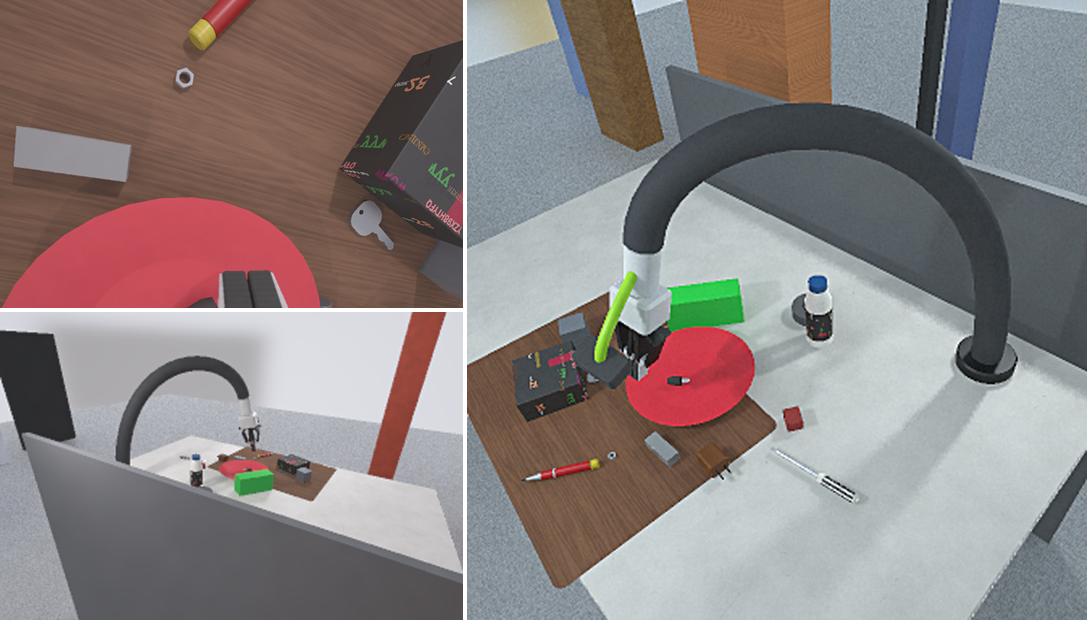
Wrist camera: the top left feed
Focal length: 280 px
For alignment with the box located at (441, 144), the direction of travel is right.
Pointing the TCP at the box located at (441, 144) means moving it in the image up.
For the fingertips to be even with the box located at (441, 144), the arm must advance 8 cm.
